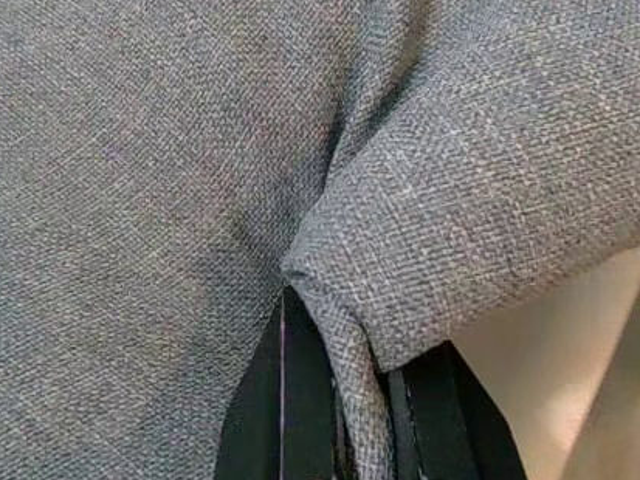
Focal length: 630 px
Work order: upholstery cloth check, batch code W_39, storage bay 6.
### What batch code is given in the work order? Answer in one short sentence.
The batch code is W_39.

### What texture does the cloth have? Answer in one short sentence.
The cloth has a coarse weave with lighter and darker threads mixed together.

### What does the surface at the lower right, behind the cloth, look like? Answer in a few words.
A plain, pale beige surface

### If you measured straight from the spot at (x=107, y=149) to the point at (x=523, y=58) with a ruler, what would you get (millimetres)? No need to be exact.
69 millimeters

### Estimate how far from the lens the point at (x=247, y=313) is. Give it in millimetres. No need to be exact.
105 millimeters

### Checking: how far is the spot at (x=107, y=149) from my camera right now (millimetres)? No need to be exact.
108 millimeters

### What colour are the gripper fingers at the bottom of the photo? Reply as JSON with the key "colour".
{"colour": "black"}

